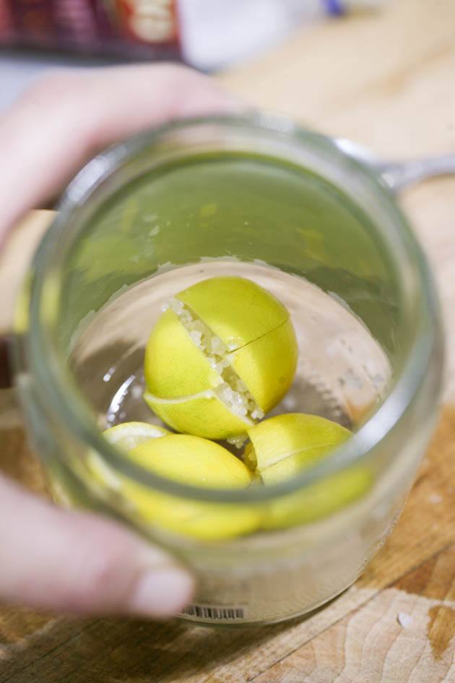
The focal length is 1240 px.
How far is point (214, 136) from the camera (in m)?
0.338
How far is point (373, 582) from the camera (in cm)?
39.9
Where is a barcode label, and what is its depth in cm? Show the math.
Pixel: (215, 612)
Edge pixels: (183, 611), (245, 614)
Span in the image = √((245 - 183)² + (614 - 611)²) = 62 px
True span ≈ 1.8 cm
Distance = focal length × true span / span in the image = 1240 × 1.8 / 62 = 36.0 cm
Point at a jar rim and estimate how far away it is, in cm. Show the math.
Pixel: (74, 398)
Edge pixels: (30, 303), (435, 337)
Span in the image = √((435 - 30)² + (337 - 303)²) = 406 px
True span ≈ 10.1 cm
Distance = focal length × true span / span in the image = 1240 × 10.1 / 406 = 30.8 cm
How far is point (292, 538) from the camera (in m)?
0.306
